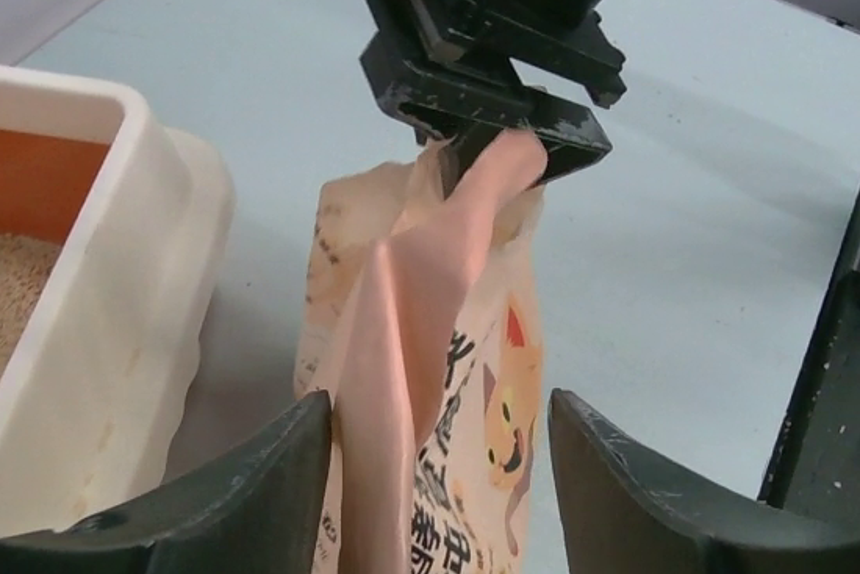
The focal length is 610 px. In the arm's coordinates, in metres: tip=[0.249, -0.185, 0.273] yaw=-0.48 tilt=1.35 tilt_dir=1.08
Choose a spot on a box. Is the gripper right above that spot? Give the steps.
Box: at (83, 355)
Where the gripper would land: (438, 401)
Offset right in the image ~ -0.158 m
Offset up in the image ~ 0.062 m
Image right, in the arm's axes = (cos(yaw), sin(yaw)) = (cos(-0.48), sin(-0.48)) = (0.887, -0.462)
Image up, in the arm's axes = (-sin(yaw), cos(yaw)) = (0.462, 0.887)
Move = offset right * image right + offset up * image up = -0.158 * (0.887, -0.462) + 0.062 * (0.462, 0.887) = (-0.112, 0.128) m
Target = tip + move = (0.249, -0.185) + (-0.112, 0.128) = (0.137, -0.057) m
Length of the move = sqrt((-0.112)**2 + 0.128**2) = 0.170 m
Lined up (within 0.02 m)? 0.170 >= 0.02, so no
